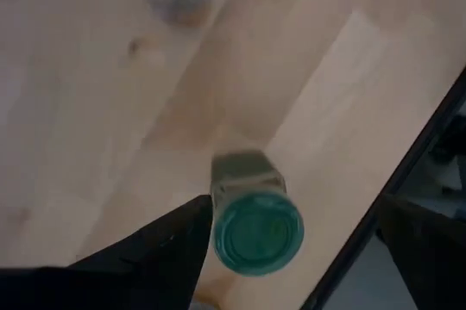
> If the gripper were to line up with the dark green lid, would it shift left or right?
left
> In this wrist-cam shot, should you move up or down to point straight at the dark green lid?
down
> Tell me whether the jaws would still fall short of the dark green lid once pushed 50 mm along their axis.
no
